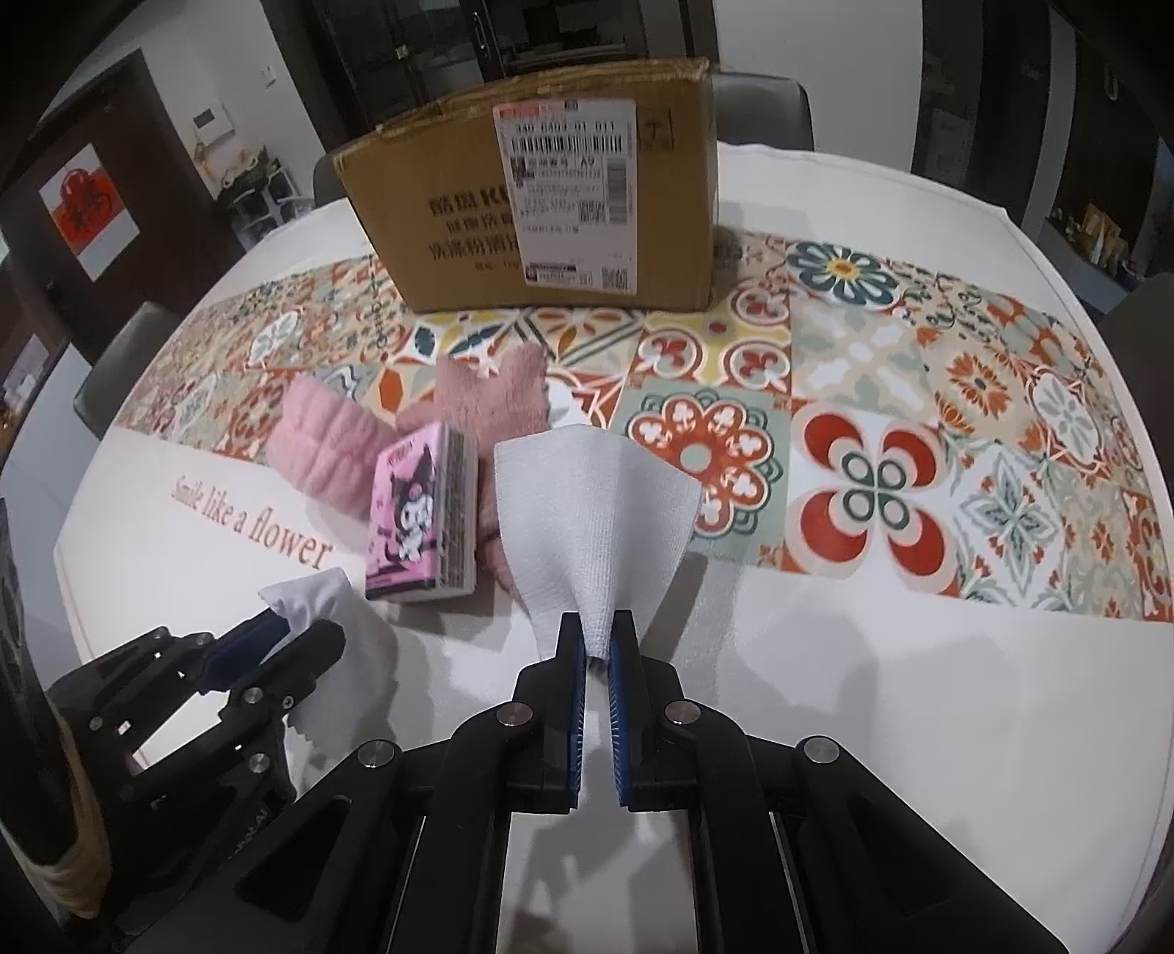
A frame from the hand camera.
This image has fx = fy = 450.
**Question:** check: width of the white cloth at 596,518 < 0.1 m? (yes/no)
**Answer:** Yes.

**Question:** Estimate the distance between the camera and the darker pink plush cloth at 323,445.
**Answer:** Around 0.19 m.

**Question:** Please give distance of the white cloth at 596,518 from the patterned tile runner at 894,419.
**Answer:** Around 0.19 m.

